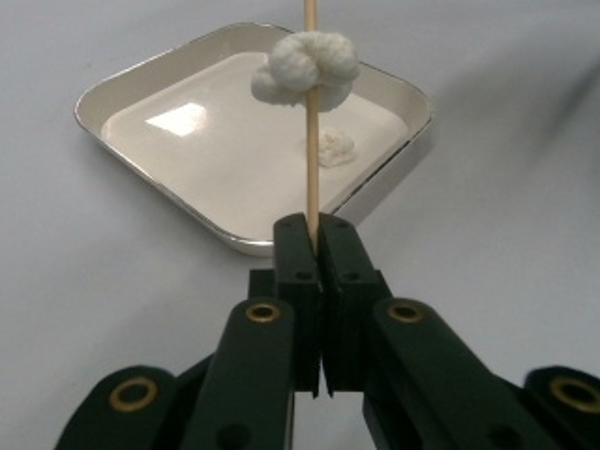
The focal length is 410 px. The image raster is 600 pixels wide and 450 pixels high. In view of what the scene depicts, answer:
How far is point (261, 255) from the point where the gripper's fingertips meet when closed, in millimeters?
57

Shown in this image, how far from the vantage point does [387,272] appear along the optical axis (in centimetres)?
17.5

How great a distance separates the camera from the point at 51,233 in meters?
0.170

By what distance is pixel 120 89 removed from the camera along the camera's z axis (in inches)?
8.74

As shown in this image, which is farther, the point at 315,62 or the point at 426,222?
the point at 426,222

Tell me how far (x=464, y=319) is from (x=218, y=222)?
4.30 inches

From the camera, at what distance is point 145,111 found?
22.8cm

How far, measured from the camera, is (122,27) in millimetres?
295

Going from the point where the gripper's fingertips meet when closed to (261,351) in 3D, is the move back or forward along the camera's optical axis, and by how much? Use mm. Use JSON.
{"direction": "back", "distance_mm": 52}

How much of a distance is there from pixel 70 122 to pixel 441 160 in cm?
20.7

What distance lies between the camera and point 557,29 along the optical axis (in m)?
0.349

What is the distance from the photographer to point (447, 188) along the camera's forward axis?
0.212m

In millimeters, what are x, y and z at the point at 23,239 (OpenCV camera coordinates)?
(-120, 6, 167)

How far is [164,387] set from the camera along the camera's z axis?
0.058 meters

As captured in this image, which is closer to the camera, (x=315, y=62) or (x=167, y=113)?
(x=315, y=62)

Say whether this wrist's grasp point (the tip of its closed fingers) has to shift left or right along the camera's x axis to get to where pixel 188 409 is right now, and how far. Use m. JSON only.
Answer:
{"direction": "left", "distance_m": 0.018}

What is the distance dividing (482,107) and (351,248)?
216 mm

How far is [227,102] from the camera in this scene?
0.241 m

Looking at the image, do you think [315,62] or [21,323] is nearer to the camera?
[315,62]

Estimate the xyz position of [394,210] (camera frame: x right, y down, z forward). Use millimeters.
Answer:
(45, -7, 199)

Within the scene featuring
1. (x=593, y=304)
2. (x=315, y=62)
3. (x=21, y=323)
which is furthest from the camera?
(x=593, y=304)

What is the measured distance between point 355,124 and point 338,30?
0.124 m

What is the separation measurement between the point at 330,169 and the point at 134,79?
12.5cm

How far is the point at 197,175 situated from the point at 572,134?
0.220 m

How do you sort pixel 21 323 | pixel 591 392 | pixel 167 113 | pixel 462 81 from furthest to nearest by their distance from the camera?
1. pixel 462 81
2. pixel 167 113
3. pixel 21 323
4. pixel 591 392

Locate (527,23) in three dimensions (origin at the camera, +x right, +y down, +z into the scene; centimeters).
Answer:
(18.9, -16.8, 35.3)

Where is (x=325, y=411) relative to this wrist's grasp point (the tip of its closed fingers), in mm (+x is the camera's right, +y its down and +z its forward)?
(8, 54, 22)
